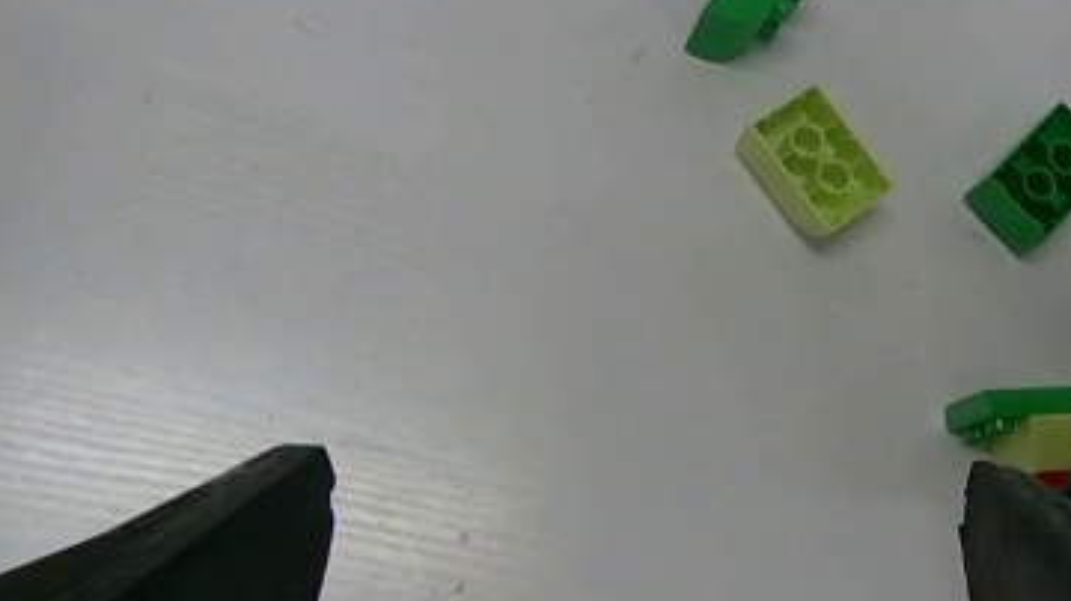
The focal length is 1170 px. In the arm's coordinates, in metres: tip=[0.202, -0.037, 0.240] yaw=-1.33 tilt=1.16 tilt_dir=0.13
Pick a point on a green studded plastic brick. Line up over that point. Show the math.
Green studded plastic brick: at (810, 162)
Going straight down, the gripper lands at: (490, 593)
Offset right in the image ≈ 0.102 m
Offset up in the image ≈ 0.148 m
Image right, in the arm's axes = (cos(yaw), sin(yaw)) = (cos(-1.33), sin(-1.33)) = (0.238, -0.971)
Image up, in the arm's axes = (-sin(yaw), cos(yaw)) = (0.971, 0.238)
Move = offset right × image right + offset up × image up = 0.102 × (0.238, -0.971) + 0.148 × (0.971, 0.238) = (0.168, -0.064) m
Target = tip + move = (0.202, -0.037) + (0.168, -0.064) = (0.370, -0.101) m
Length of the move = √(0.168² + (-0.064)²) = 0.180 m
Already lined up (within 0.02 m)? 0.180 ≥ 0.02, so no
